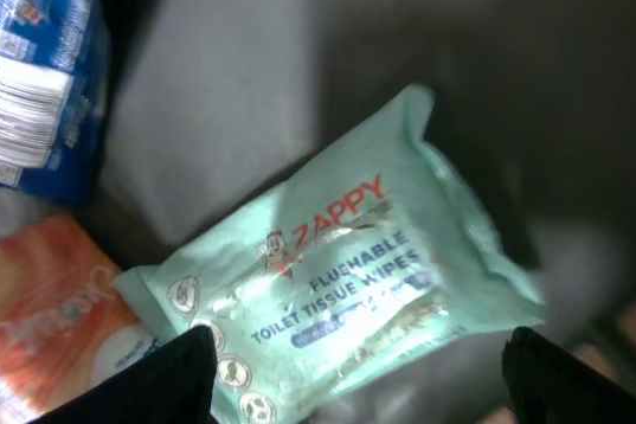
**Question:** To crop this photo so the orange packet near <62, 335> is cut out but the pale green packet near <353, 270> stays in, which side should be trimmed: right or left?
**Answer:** left

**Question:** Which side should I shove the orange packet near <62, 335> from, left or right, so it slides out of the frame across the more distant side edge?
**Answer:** left

